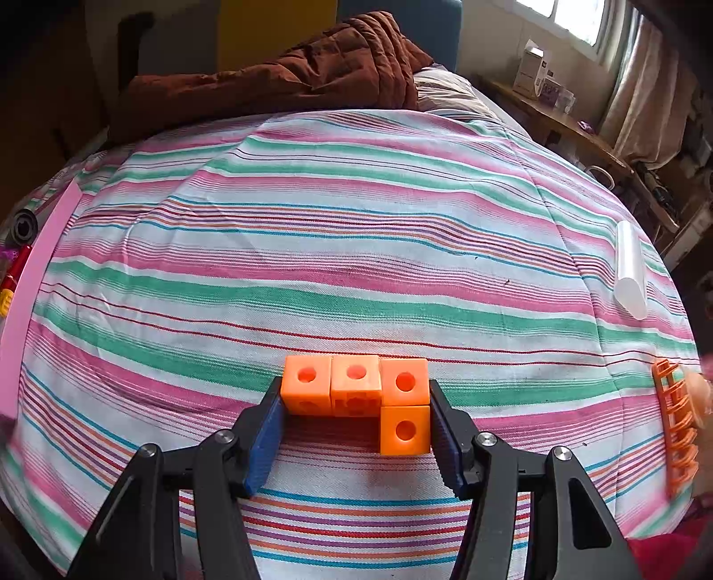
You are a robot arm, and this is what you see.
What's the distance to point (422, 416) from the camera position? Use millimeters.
roughly 98 millimeters
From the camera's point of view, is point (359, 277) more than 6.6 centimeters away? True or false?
true
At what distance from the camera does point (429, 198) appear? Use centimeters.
roughly 20.2 centimeters
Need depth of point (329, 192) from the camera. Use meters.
roughly 0.198 meters
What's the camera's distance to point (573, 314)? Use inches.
roughly 6.1 inches
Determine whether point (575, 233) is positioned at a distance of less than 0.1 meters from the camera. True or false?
false
